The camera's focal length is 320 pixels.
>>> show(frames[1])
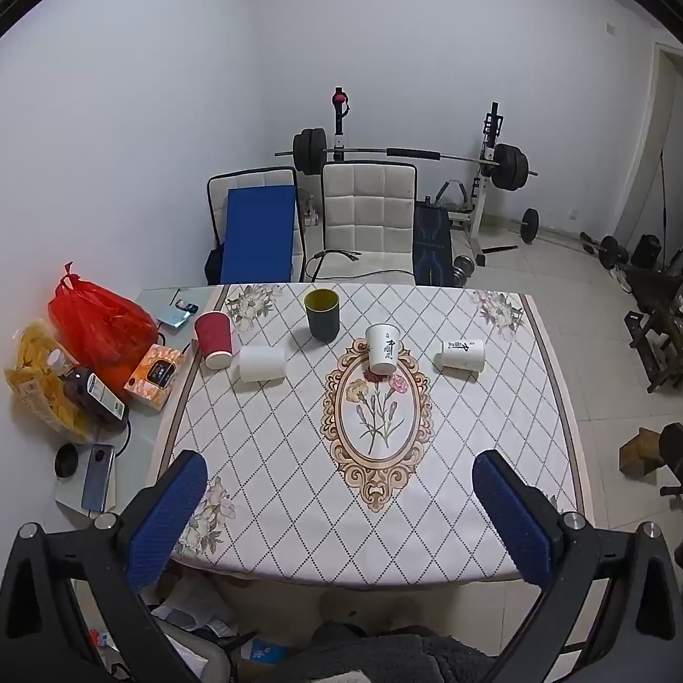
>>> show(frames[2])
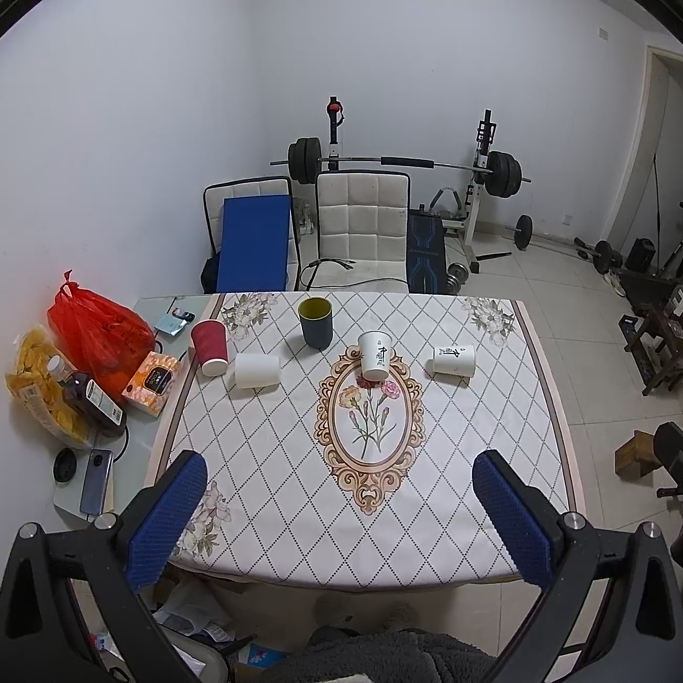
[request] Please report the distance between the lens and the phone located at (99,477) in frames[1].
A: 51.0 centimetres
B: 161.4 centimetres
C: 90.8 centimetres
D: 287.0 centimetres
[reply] A
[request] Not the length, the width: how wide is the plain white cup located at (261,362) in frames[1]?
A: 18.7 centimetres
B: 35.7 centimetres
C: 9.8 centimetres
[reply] C
